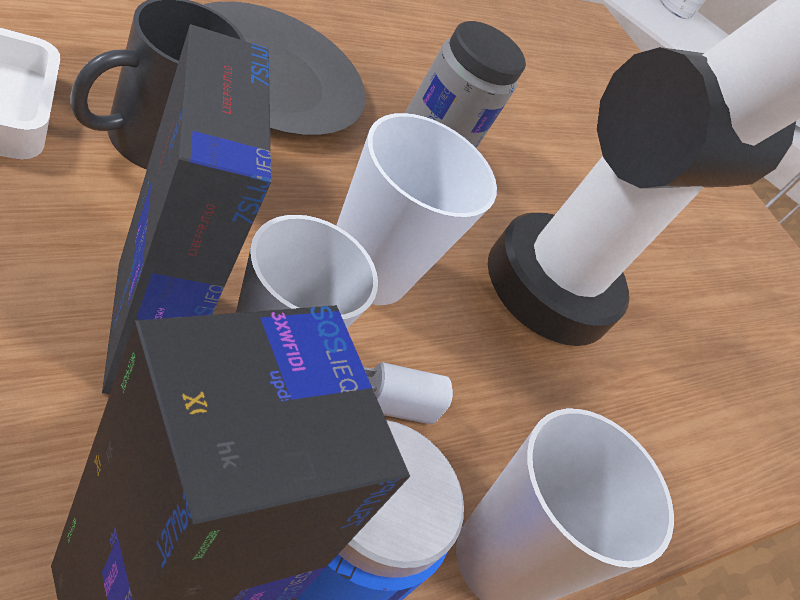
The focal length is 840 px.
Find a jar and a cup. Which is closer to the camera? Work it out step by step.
Jar: pixel (470, 80), depth ≈ 66.0 cm
Cup: pixel (582, 497), depth ≈ 48.7 cm
Comparison: 48.7 < 66.0
Closer to the camera: cup
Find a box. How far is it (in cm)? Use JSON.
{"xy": [196, 188], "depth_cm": 34.7}
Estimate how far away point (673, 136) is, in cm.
51.4
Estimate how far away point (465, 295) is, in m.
0.633
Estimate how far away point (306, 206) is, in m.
0.618
